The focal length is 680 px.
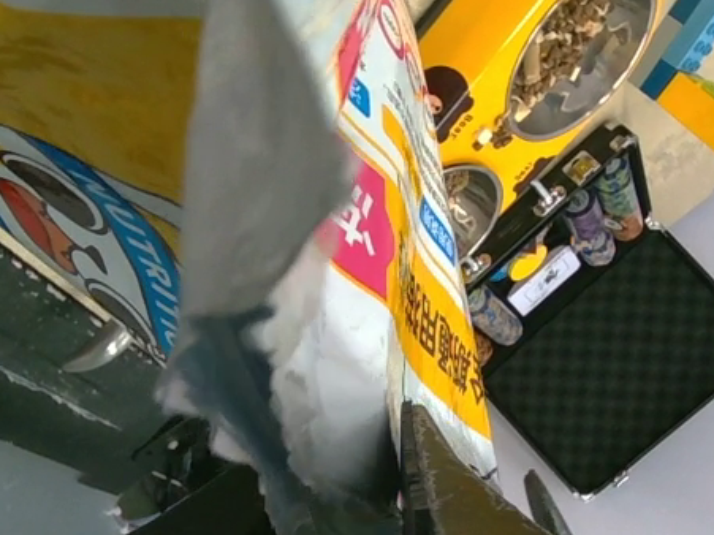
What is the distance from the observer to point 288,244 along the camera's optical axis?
0.281ft

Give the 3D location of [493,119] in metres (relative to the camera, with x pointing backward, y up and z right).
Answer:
(-0.477, 0.103, 0.096)

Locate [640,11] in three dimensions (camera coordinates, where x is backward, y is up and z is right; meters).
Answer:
(-0.491, 0.186, 0.207)

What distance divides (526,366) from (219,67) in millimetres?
808

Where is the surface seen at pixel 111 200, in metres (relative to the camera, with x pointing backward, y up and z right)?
(-0.142, 0.013, -0.050)

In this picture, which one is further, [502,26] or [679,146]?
[679,146]

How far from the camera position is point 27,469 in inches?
21.00

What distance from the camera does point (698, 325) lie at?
2.600 ft

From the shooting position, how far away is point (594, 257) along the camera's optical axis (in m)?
0.776

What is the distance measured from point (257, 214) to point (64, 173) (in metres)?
0.074

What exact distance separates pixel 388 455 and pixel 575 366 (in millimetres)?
768

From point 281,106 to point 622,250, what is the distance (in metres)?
0.796

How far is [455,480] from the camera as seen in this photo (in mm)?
95

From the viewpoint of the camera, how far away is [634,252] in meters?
0.821

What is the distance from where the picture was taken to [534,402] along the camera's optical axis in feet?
2.759

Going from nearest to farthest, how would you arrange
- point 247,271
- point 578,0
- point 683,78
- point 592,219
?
point 247,271 → point 578,0 → point 683,78 → point 592,219

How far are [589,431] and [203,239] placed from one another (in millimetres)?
821

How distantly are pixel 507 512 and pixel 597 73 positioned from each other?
0.503m

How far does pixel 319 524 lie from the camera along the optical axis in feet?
0.338

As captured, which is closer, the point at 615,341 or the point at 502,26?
the point at 502,26

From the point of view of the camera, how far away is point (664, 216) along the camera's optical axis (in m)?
0.929

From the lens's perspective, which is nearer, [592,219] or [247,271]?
[247,271]

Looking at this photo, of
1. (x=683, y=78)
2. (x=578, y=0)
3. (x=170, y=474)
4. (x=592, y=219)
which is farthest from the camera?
(x=592, y=219)
